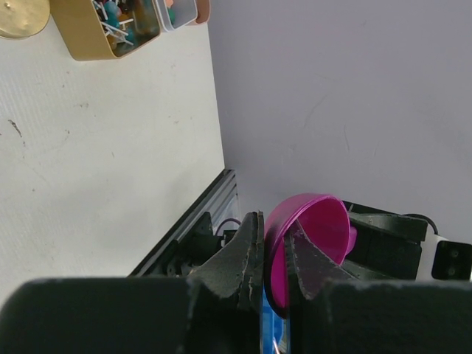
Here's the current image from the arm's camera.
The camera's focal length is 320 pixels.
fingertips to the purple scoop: 0.029 m
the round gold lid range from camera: 0.266 m
